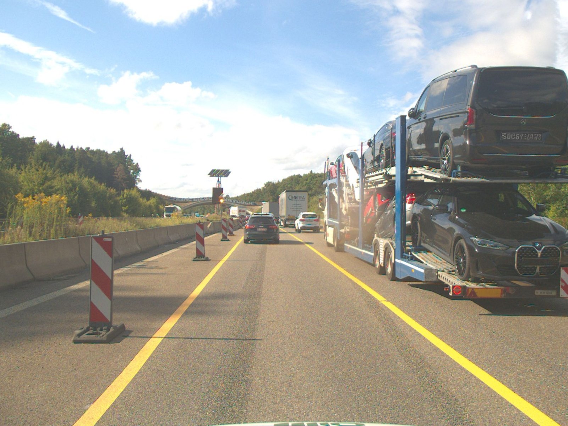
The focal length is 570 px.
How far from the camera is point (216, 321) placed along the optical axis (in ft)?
27.1

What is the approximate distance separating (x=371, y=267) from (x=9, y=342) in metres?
11.3

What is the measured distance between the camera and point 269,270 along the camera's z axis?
1548 centimetres

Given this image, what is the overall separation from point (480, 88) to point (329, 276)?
645cm

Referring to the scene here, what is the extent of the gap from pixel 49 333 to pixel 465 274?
6.32m

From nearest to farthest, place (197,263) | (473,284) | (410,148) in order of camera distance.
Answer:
1. (473,284)
2. (410,148)
3. (197,263)

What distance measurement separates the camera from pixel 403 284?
12.2 m

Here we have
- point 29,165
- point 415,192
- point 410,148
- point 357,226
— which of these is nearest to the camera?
point 410,148

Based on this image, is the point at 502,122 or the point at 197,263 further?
the point at 197,263

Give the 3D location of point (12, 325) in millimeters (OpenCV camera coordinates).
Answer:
(-3655, 1445, 7748)

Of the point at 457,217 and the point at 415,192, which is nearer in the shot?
the point at 457,217

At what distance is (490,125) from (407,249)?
362 cm

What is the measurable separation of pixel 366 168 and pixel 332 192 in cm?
857

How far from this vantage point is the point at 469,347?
21.8 feet

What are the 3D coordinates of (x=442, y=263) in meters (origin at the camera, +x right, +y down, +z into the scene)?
(2.95, 0.91, 10.63)

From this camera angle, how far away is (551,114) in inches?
350

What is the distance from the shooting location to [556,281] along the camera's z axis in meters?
8.83

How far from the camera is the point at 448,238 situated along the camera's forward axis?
33.4ft

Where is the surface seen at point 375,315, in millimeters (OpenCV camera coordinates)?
(1386, 1482, 8697)

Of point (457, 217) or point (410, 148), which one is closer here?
point (457, 217)

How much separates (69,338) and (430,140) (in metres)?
7.78

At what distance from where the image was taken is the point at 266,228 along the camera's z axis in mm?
28573

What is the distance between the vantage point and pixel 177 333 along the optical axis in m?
7.35
